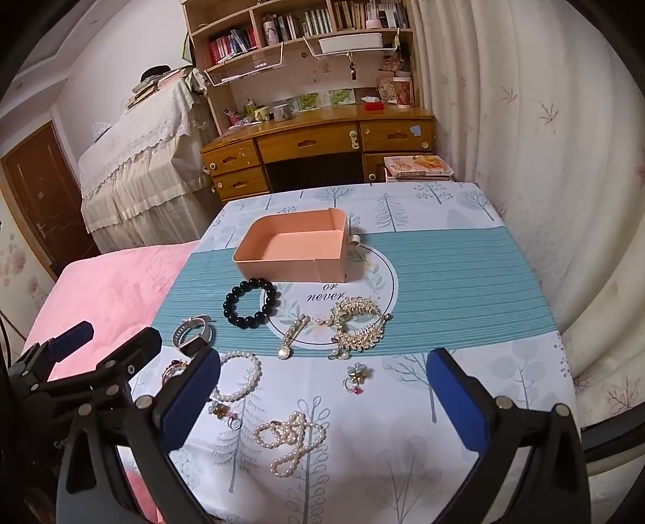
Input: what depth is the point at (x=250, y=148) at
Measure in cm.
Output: 106.3 centimeters
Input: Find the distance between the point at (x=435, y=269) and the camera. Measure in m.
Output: 0.343 meters
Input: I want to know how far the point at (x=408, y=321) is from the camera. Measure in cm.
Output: 29.6 centimeters
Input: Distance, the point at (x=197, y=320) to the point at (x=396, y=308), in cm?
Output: 29.6 centimeters
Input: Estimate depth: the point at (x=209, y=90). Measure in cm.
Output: 100.5 centimeters
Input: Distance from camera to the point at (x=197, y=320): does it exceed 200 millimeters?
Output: Yes
